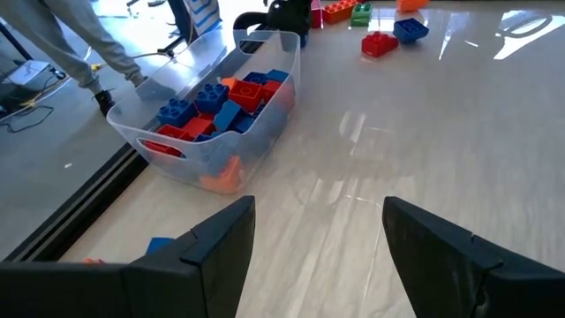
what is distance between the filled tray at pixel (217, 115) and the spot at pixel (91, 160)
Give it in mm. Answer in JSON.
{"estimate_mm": 1808}
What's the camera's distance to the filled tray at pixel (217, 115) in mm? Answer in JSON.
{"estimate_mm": 306}
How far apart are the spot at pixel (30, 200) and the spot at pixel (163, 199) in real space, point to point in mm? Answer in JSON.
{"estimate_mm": 1819}
